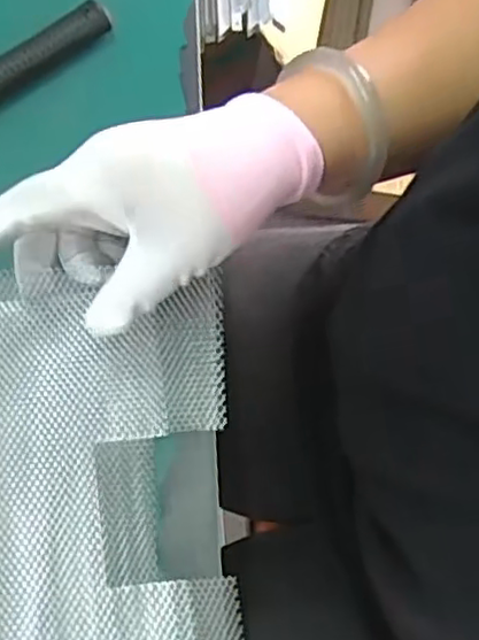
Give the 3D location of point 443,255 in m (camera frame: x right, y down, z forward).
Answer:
(0.077, -0.023, 0.300)

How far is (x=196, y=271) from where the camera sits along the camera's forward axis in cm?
34.4

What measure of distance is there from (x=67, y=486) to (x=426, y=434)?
7.24 inches

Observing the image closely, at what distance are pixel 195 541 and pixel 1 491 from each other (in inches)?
4.21

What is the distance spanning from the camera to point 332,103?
1.212ft

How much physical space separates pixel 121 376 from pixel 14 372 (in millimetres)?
57

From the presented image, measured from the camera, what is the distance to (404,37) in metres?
0.397

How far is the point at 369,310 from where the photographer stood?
1.141ft

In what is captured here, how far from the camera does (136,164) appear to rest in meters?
0.335

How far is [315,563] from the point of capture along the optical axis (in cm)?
53.4

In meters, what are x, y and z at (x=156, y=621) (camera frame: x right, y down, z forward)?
(-0.042, 0.155, 0.354)

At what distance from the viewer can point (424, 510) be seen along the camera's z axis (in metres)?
0.297

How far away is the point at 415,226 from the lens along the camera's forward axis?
1.060 feet

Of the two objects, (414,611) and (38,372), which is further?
(38,372)

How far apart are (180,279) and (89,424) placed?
9.5 cm

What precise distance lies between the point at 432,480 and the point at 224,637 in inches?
5.53

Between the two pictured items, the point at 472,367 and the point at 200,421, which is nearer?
the point at 472,367

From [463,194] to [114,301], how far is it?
0.512 feet

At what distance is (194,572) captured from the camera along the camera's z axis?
0.364 m

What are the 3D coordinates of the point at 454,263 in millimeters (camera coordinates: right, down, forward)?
(79, -20, 293)
